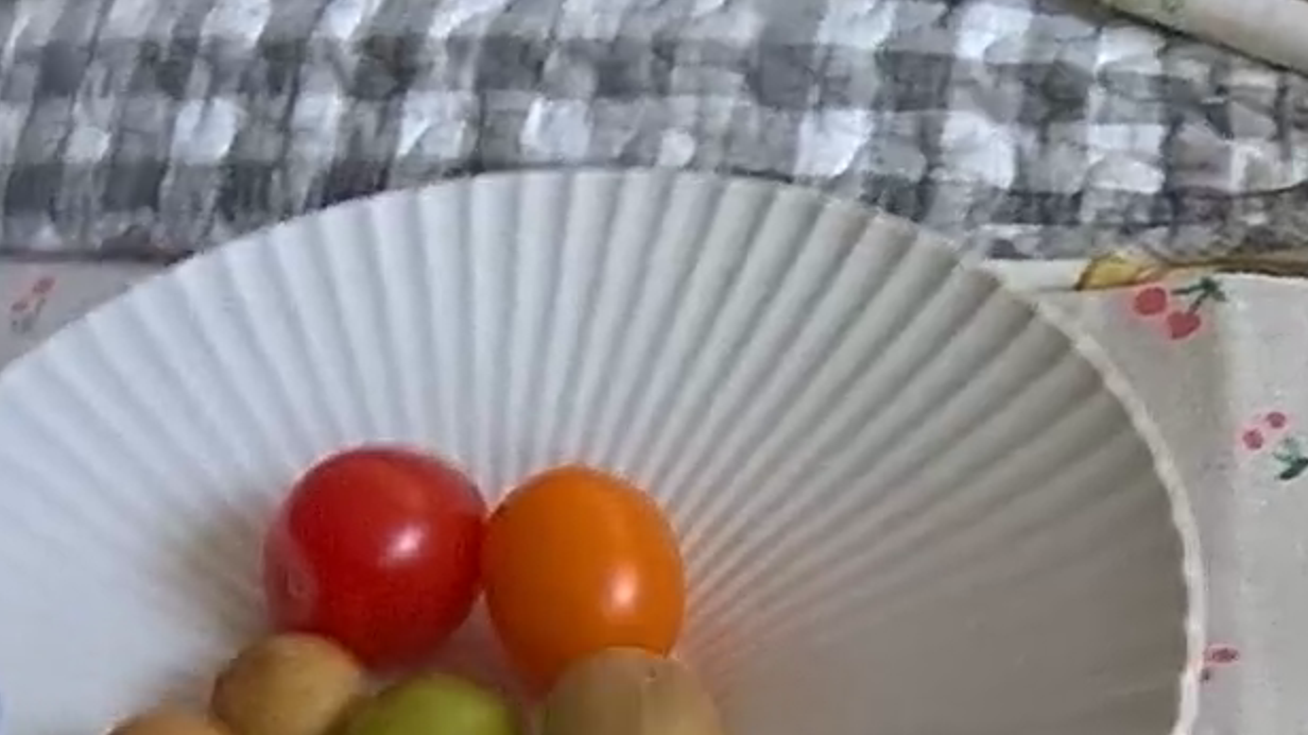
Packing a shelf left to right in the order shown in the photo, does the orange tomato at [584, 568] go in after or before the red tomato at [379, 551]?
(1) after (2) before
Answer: (1) after
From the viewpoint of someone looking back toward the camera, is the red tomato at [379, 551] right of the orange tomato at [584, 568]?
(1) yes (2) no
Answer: (1) yes
